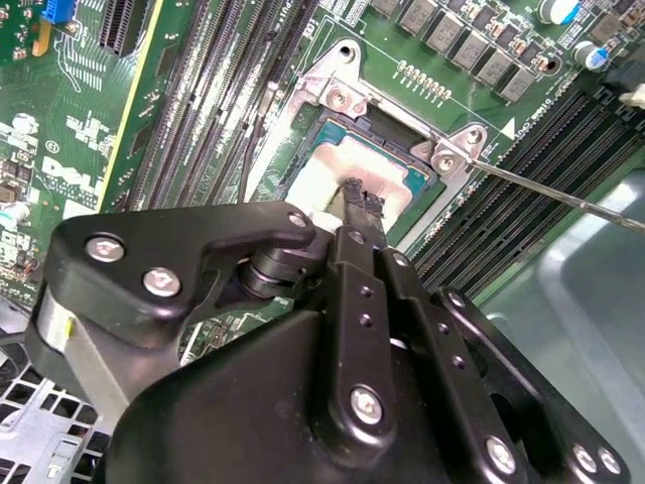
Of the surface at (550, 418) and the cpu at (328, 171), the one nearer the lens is the surface at (550, 418).
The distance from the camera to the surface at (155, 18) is 9.9 centimetres.
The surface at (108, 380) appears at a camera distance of 6.3 centimetres.
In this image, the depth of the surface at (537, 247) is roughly 17.5 centimetres.
